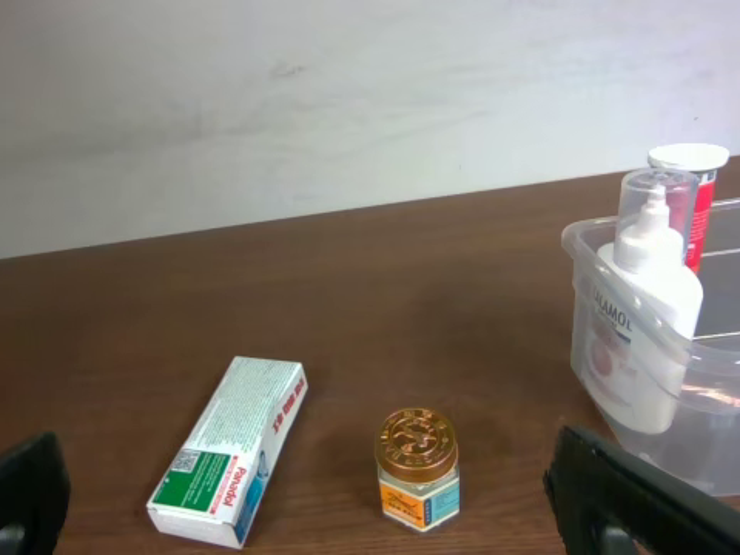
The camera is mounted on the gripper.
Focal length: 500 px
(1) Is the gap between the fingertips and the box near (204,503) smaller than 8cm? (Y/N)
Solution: N
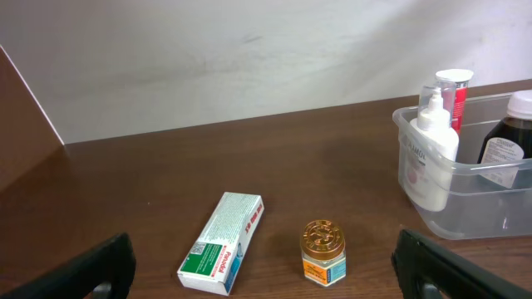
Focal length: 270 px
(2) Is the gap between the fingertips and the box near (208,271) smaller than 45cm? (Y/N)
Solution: Y
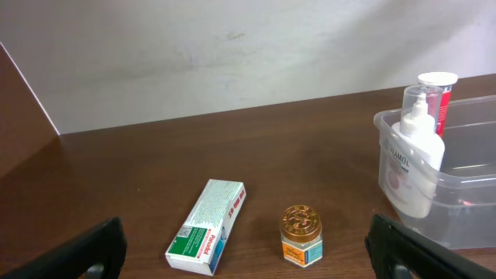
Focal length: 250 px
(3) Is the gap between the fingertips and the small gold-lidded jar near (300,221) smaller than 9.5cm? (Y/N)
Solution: N
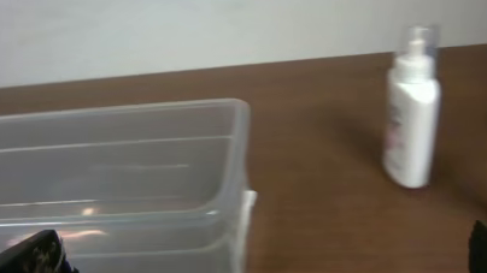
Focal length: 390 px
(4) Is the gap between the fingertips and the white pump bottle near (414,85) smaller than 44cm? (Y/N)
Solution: Y
